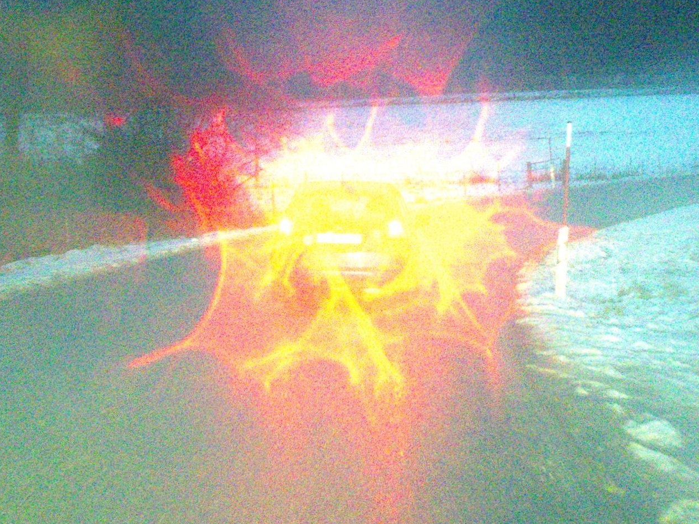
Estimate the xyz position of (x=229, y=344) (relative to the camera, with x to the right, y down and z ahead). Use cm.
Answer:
(-112, 76, 1774)

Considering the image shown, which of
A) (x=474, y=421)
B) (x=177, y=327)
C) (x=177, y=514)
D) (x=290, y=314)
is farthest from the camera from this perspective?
(x=290, y=314)

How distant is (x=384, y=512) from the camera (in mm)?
9307

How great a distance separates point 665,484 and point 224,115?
131 ft

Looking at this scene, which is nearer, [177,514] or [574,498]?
[177,514]

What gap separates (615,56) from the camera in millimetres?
24077

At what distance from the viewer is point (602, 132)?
24118 millimetres

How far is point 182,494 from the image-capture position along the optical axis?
965cm

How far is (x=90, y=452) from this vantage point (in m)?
10.9

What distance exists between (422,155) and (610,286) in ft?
22.5

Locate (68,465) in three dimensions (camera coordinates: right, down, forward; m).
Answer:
(-1.54, 1.11, 10.47)

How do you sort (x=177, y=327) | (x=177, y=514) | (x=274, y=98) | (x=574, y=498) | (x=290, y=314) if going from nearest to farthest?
(x=177, y=514) < (x=574, y=498) < (x=177, y=327) < (x=290, y=314) < (x=274, y=98)

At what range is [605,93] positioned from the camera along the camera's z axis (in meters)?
24.1

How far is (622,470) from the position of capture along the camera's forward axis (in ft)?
35.4

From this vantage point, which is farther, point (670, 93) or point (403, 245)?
point (670, 93)

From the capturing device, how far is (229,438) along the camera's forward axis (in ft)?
38.3

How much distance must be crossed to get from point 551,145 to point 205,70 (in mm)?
28273

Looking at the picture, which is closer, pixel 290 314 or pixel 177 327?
pixel 177 327

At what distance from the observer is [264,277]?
2170 centimetres

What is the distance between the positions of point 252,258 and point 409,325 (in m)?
1.97

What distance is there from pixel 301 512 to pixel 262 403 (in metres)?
4.12

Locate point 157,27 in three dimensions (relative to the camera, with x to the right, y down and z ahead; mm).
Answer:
(-4954, -6006, 49012)

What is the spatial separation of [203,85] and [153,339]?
107 ft
